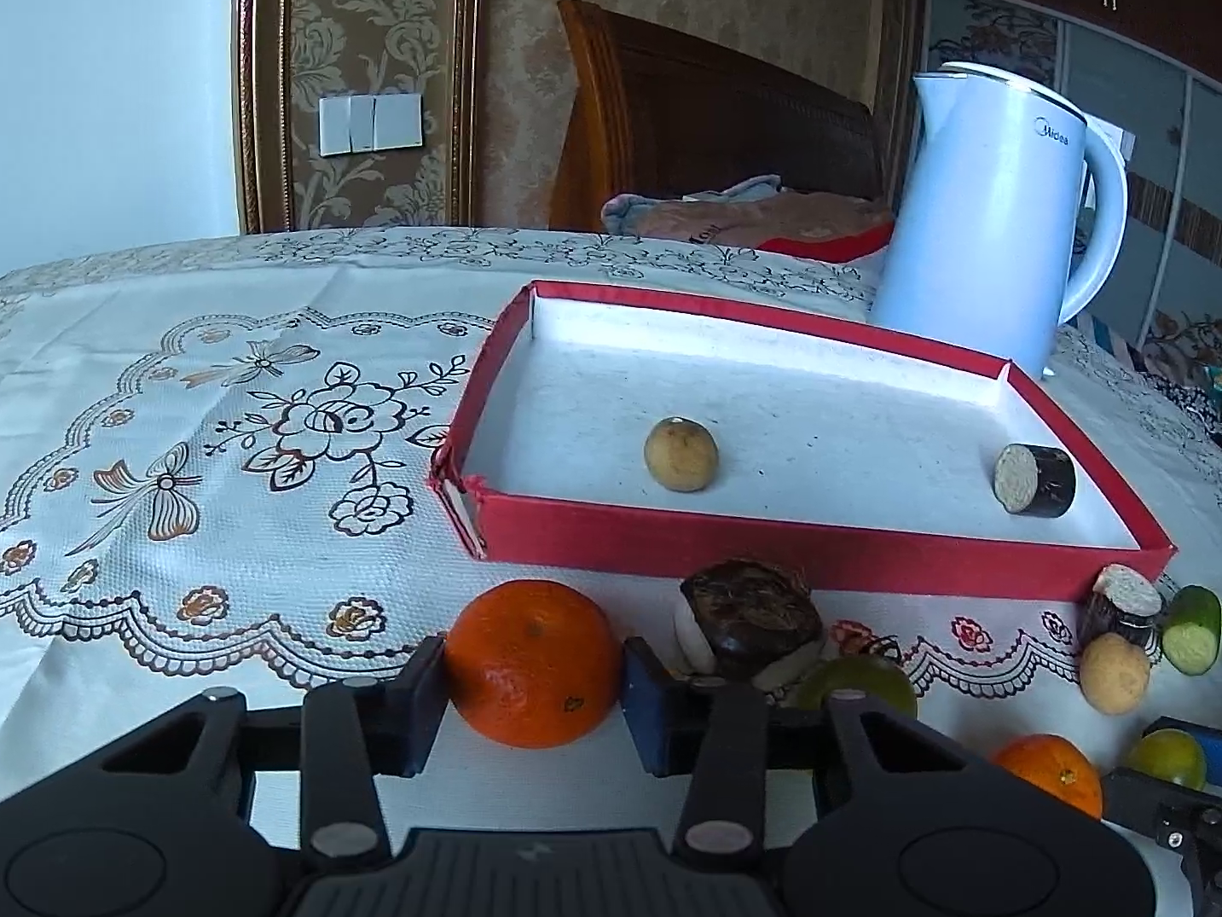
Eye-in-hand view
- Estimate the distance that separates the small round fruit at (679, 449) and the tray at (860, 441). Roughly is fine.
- 12 cm
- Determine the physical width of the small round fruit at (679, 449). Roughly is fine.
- 3 cm
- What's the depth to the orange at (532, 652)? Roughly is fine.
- 14 cm
